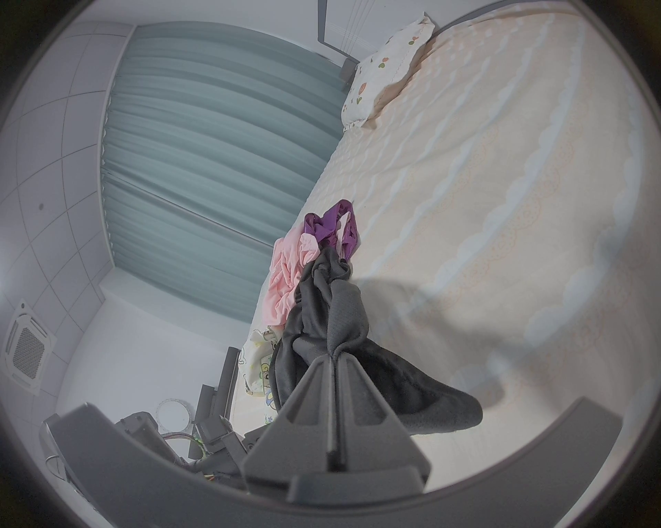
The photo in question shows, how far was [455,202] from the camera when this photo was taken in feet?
0.45

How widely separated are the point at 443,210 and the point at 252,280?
7.427 ft

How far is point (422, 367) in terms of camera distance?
113 mm

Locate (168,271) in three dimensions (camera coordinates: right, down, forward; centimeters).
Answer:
(-220.9, 9.1, 193.0)

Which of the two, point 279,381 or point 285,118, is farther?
point 285,118

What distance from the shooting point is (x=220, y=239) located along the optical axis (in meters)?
1.72

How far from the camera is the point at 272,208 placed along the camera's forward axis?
157.2cm

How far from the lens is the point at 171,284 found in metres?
2.07

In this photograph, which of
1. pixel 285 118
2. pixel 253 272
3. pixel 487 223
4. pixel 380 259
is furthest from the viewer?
pixel 253 272

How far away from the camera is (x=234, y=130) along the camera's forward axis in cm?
110.5

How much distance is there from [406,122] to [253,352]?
515mm

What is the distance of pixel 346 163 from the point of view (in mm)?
548

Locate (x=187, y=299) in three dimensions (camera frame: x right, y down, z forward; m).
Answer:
(-2.210, 0.548, 2.298)

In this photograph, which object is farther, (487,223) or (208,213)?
(208,213)

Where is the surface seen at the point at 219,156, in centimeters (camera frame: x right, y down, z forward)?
(-93.7, -91.6, 121.6)

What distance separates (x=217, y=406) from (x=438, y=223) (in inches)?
110.35

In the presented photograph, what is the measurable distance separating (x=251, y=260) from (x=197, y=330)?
4.904ft

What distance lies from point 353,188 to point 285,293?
0.908ft

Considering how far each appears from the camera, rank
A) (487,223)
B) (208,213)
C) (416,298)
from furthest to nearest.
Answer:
1. (208,213)
2. (416,298)
3. (487,223)

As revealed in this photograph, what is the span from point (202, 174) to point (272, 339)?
1703 mm

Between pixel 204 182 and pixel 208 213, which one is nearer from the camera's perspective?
pixel 204 182

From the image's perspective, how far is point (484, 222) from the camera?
0.11 meters

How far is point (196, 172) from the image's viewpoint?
1261 mm
